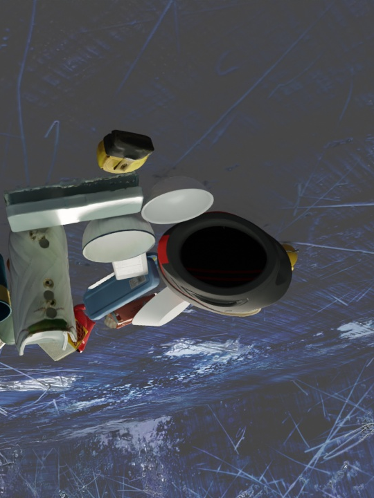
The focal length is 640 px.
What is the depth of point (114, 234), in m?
0.984
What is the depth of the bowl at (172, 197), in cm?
96.2
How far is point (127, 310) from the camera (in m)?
1.339
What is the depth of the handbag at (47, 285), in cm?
99.0
